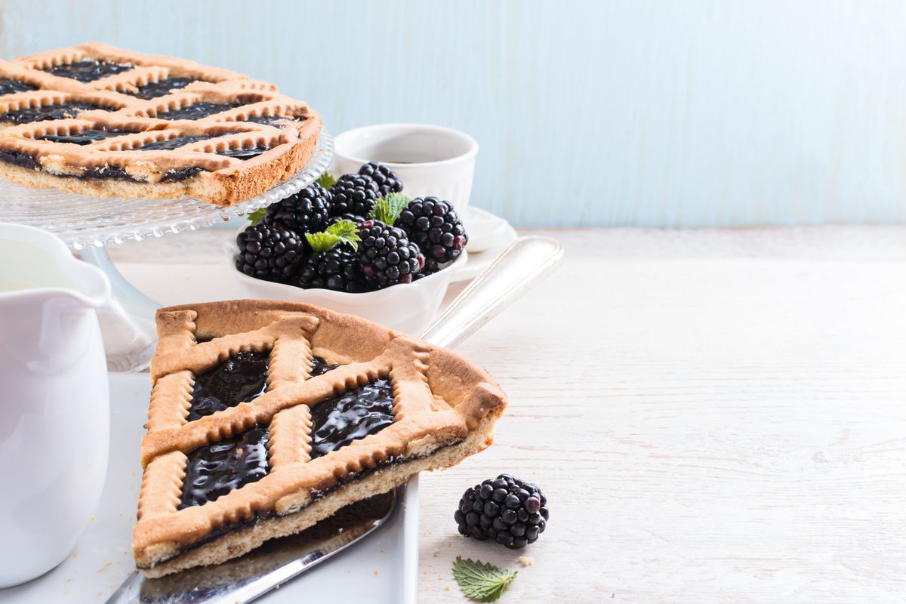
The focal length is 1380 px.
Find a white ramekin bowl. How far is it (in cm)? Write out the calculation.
Position in the image: (367, 304)
Opposite edges: (236, 279), (441, 300)
Apparent size = √((441 − 236)² + (300 − 279)²) = 206 px
True size ≈ 8.2 cm
Depth = focal length × true size ÷ apparent size = 1380 × 8.2 ÷ 206 = 54.9 cm
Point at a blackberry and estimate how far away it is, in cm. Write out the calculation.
Position in the image: (503, 512)
Opposite edges: (456, 511), (548, 512)
Apparent size = √((548 − 456)² + (512 − 511)²) = 92 px
True size ≈ 3.1 cm
Depth = focal length × true size ÷ apparent size = 1380 × 3.1 ÷ 92 = 46.5 cm
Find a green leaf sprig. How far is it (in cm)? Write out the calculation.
Position in the image: (334, 236)
Opposite edges: (308, 243), (358, 230)
Apparent size = √((358 − 308)² + (243 − 230)²) = 52 px
True size ≈ 2.0 cm
Depth = focal length × true size ÷ apparent size = 1380 × 2.0 ÷ 52 = 53.1 cm
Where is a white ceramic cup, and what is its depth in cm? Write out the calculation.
Position in the image: (412, 157)
Opposite edges: (334, 140), (474, 171)
Apparent size = √((474 − 334)² + (171 − 140)²) = 143 px
True size ≈ 6.8 cm
Depth = focal length × true size ÷ apparent size = 1380 × 6.8 ÷ 143 = 65.6 cm
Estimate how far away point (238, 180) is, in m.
0.528
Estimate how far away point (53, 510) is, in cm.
41.4
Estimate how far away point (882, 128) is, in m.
0.798
